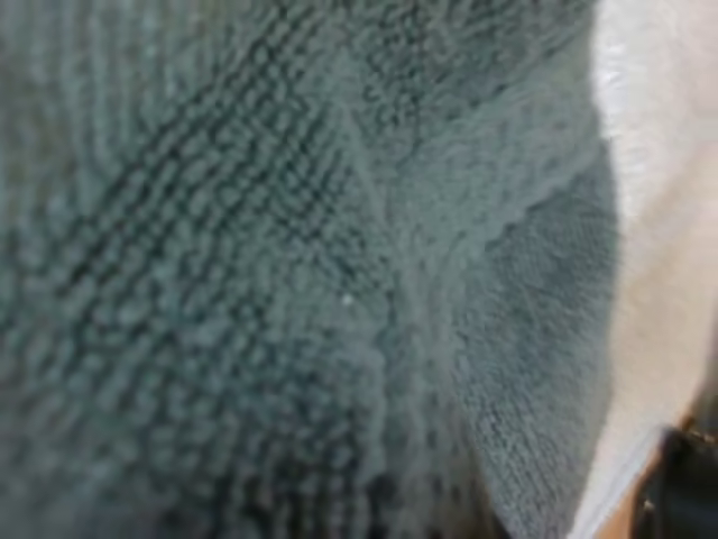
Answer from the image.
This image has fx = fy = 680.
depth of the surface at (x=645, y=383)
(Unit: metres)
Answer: 0.320 metres.
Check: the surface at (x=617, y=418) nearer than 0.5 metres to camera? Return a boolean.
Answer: True
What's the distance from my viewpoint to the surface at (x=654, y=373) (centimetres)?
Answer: 32.7 centimetres.
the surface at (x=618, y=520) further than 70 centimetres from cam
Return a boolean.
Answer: False
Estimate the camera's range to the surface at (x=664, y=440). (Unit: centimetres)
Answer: 37.7 centimetres.
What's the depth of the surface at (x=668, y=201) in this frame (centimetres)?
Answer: 26.8 centimetres.
